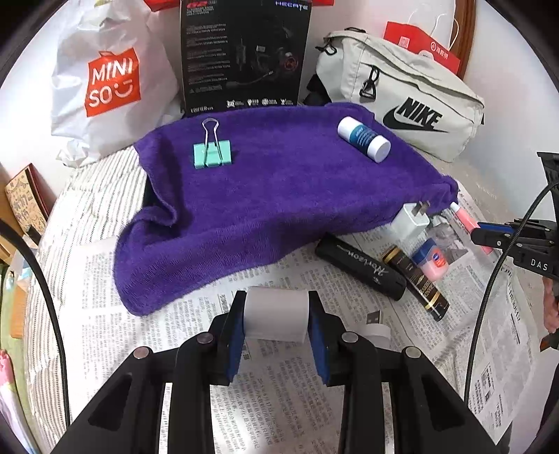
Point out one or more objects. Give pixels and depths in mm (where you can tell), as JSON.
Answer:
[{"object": "black headset box", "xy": [245, 52]}, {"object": "grey Nike bag", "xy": [402, 94], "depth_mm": 260}, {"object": "small white USB plug", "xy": [377, 327], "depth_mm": 116}, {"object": "red paper bag", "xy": [423, 45]}, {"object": "purple towel", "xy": [280, 196], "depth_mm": 200}, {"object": "white block", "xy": [276, 316], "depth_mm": 97}]

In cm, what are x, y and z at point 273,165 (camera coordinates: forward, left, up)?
(22.8, 0.3, 8.6)

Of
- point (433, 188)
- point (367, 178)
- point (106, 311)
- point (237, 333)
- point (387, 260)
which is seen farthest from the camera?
point (367, 178)

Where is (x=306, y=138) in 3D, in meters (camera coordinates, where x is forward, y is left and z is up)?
(0.274, -0.042, 0.146)

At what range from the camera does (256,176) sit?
21.3cm

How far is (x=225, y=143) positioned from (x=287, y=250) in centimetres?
14.5

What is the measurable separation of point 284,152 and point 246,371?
0.769ft

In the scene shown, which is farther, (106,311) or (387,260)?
(387,260)

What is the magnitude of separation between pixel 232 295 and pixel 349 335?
92 mm

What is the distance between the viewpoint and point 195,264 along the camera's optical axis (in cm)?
13.2

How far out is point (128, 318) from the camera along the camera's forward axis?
123 millimetres

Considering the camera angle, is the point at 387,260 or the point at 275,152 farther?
the point at 275,152

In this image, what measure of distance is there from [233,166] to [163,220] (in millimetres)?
110

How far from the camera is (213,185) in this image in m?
0.202

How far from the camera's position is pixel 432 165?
22.0 centimetres

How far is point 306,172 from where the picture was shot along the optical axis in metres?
0.225

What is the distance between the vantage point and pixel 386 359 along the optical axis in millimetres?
65

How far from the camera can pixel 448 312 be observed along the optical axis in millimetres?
141
